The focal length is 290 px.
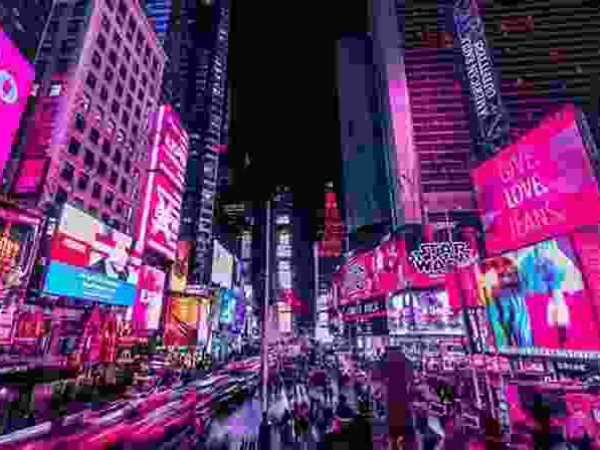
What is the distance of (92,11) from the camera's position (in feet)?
108

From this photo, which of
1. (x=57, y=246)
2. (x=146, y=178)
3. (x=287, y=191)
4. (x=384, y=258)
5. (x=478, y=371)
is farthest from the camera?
(x=384, y=258)

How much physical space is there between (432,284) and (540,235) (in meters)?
28.2

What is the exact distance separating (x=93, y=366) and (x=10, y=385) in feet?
31.6

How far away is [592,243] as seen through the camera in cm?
1008

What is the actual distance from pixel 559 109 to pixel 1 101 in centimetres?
2822

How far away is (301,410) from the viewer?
10967mm

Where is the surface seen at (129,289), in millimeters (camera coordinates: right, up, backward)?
(-17441, -6596, -29285)

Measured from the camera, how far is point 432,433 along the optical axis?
903cm

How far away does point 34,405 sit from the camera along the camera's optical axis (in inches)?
540

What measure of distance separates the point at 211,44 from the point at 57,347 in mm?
79654

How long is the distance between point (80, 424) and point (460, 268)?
1993 centimetres

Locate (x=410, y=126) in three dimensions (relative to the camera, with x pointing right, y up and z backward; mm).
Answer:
(20463, 18419, -54889)

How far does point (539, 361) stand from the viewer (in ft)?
44.4

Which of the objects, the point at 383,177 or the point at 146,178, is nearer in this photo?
the point at 146,178

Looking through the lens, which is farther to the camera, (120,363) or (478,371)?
(120,363)

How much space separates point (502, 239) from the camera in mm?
12566

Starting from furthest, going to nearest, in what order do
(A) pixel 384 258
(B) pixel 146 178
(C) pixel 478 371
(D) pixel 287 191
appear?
(A) pixel 384 258
(B) pixel 146 178
(C) pixel 478 371
(D) pixel 287 191

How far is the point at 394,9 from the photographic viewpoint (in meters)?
61.3

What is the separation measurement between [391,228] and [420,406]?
50457mm

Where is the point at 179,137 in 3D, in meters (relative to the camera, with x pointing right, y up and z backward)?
(-16.79, 12.21, -40.08)

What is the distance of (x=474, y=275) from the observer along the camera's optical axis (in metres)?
15.2

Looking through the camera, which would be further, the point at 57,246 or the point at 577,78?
the point at 577,78
